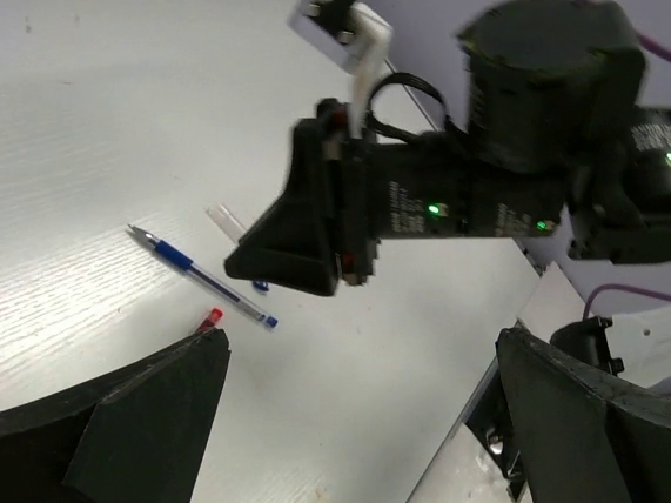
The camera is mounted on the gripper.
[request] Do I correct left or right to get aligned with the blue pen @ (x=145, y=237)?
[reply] left
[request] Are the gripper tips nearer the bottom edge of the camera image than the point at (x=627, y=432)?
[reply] no
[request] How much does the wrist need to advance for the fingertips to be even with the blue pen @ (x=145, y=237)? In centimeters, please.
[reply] 17.2
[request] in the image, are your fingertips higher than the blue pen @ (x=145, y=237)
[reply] no
